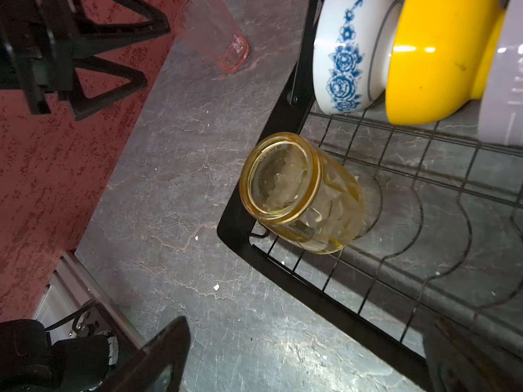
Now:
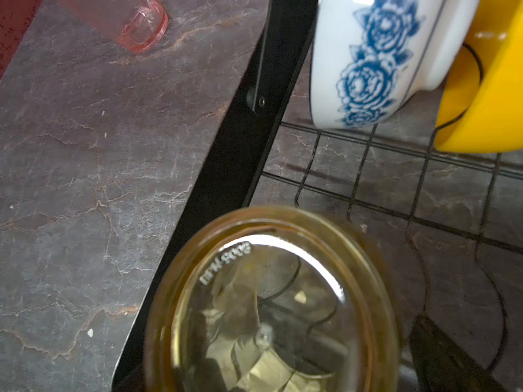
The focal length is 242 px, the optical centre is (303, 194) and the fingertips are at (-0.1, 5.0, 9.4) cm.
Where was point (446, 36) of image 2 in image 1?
[384, 61]
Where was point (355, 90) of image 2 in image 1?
[336, 90]
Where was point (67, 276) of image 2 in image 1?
[184, 207]
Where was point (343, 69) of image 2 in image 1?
[327, 80]
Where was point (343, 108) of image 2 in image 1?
[332, 100]
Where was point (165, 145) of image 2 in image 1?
[243, 130]
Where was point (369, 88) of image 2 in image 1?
[343, 89]
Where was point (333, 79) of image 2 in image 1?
[324, 85]
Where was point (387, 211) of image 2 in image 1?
[365, 162]
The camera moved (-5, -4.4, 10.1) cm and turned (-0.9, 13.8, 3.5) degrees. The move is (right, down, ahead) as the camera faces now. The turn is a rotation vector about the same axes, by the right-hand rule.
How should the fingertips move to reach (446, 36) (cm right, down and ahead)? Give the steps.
Same point in image 1: (384, 61)
Lens distortion: small
Corrected for the turn = (384, 61) rotated by (0.9, -13.8, -3.5) degrees = (315, 59)
Parallax in x = 315 - 446 = -131 px
Pixels from centre = 315 - 303 = 12 px
Depth = (focal length * move right - pixels from centre * move ahead) / parallax = (242 * (-5) - 12 * 10.1) / (-131) = (-1210 - 121.2) / (-131) = -1331.2 / (-131) = 10.2 cm
Right of the camera ≈ 6.0 cm
Down from the camera ≈ -6.3 cm
Offset = (right, down, depth) - fingertips = (6.0, -6.3, 10.2) - (-0.1, 5.0, 9.4) = (6.1, -11.3, 0.8) cm
Between the fingers? no
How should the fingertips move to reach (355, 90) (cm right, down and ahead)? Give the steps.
Same point in image 1: (336, 90)
Lens distortion: small
Corrected for the turn = (336, 90) rotated by (0.9, -13.8, -3.5) degrees = (271, 85)
Parallax in x = 271 - 355 = -84 px
Pixels from centre = 271 - 303 = -32 px
Depth = (focal length * move right - pixels from centre * move ahead) / parallax = (242 * (-5) - (-32) * 10.1) / (-84) = (-1210 - (-323.2)) / (-84) = -886.8 / (-84) = 10.6 cm
Right of the camera ≈ 2.3 cm
Down from the camera ≈ -4.3 cm
Offset = (right, down, depth) - fingertips = (2.3, -4.3, 10.6) - (-0.1, 5.0, 9.4) = (2.4, -9.3, 1.2) cm
Between the fingers? no
